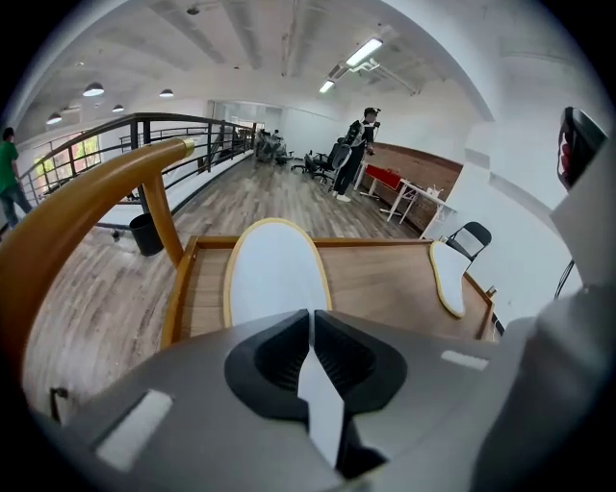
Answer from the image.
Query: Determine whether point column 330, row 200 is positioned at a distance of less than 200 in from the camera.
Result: yes
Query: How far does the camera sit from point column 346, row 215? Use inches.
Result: 83.3 in
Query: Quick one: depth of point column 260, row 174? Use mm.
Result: 2860 mm
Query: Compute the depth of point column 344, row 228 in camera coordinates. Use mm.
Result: 1776 mm
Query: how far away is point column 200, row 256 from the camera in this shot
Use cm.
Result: 16.2 cm
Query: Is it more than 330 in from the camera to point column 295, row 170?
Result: no
